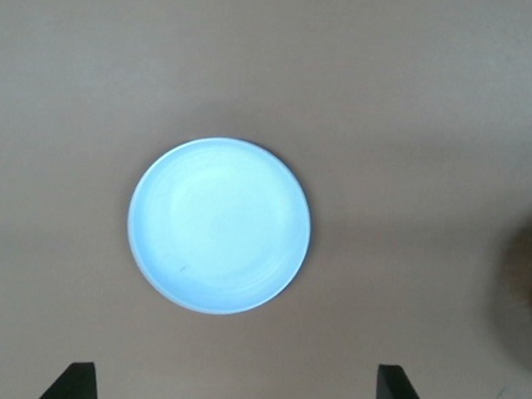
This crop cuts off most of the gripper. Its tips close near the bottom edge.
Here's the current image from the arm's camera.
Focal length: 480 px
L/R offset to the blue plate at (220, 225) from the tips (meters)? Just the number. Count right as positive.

-0.043

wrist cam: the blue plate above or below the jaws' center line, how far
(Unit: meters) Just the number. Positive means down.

-0.015

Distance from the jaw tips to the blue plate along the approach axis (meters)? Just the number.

0.381

